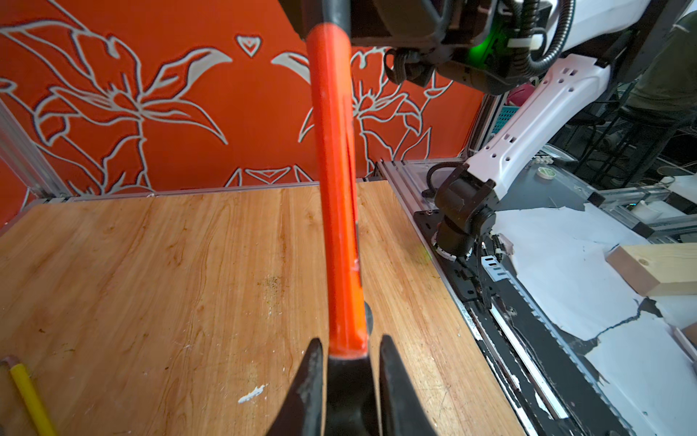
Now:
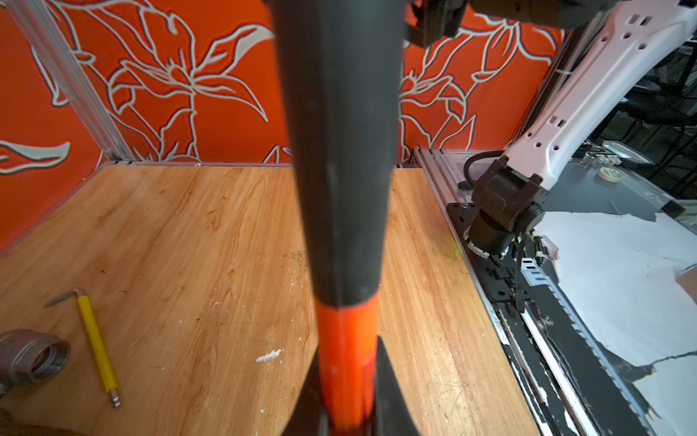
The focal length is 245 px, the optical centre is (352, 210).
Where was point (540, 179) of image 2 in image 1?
[494, 183]
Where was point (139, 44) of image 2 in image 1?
[73, 69]
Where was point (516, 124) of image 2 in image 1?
[465, 134]
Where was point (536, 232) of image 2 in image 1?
[493, 231]
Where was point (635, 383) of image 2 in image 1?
[586, 355]
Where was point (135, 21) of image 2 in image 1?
[67, 45]
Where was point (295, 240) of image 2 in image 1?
[268, 265]
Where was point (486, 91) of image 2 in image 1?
[438, 106]
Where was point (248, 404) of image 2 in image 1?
out of view
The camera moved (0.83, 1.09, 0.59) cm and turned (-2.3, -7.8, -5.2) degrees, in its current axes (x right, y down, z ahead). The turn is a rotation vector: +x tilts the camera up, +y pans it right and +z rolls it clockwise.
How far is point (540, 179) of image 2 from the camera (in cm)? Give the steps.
Same point in image 1: (494, 183)
Lens distortion: small
Corrected for the turn = (494, 183) rotated by (2.3, 7.8, 5.2) degrees = (546, 186)
Parallax in y = 186 - 179 = 7 px, too small to triangulate
Estimated depth ≈ 31.0 cm
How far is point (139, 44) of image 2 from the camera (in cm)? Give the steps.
Same point in image 1: (73, 69)
Lens distortion: small, but non-square pixels can throw off triangulation
Estimated depth ≈ 46.9 cm
